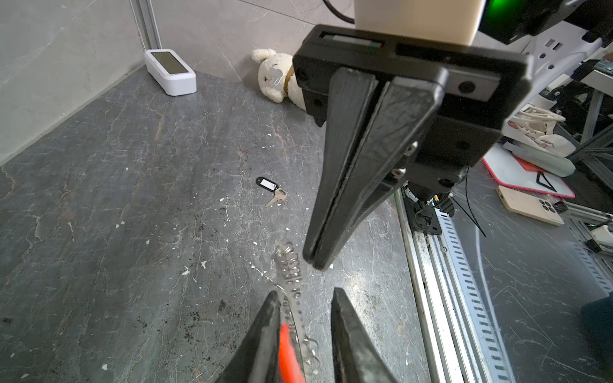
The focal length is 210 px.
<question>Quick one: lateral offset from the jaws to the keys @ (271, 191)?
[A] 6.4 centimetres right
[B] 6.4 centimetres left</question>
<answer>B</answer>
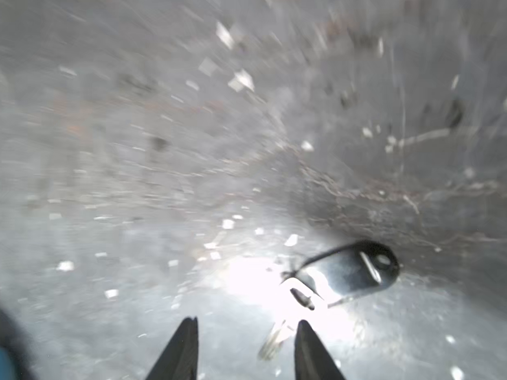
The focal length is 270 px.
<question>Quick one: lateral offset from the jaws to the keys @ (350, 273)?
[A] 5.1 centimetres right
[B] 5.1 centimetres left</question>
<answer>A</answer>
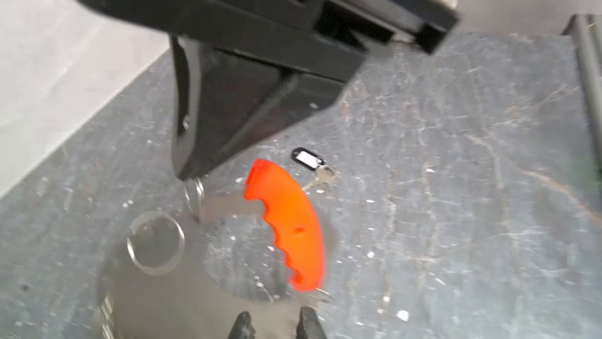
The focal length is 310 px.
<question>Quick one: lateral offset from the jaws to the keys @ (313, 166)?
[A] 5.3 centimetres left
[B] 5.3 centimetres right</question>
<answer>B</answer>
